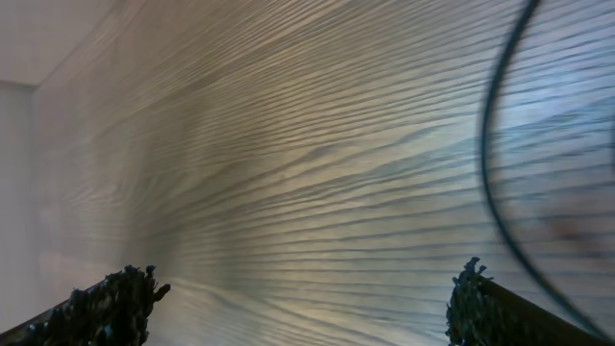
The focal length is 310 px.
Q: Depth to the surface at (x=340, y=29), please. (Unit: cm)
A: ~21.7 centimeters.
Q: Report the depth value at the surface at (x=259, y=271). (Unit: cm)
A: ~26.9 centimeters.
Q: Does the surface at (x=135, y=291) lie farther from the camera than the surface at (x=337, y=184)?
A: No.
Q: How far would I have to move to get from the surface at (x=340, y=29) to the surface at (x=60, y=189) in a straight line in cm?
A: ~66.5 centimeters.
